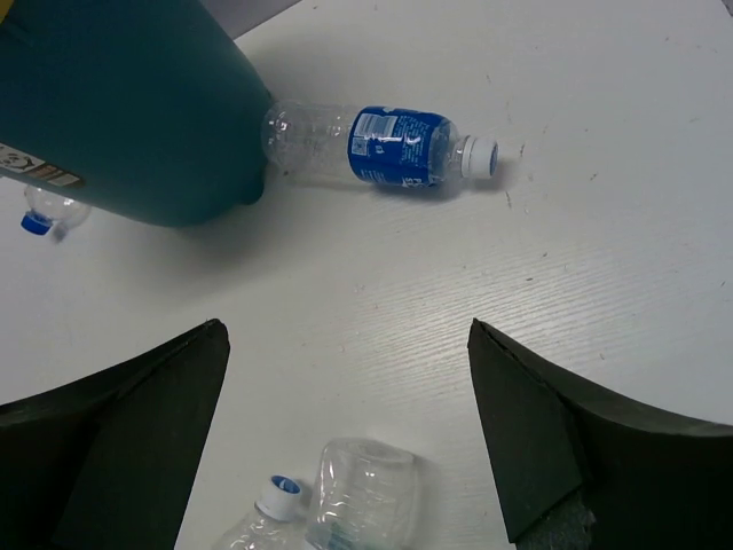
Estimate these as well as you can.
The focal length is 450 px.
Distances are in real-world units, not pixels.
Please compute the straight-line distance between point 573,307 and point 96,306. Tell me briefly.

Estimated: 526 mm.

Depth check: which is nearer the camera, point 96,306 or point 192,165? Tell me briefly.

Closer: point 192,165

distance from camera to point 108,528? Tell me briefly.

Somewhere near 83 mm.

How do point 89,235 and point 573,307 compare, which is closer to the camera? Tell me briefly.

Point 573,307, by the look of it.

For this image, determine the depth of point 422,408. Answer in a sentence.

That's 350 mm.

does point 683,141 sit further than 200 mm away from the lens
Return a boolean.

True

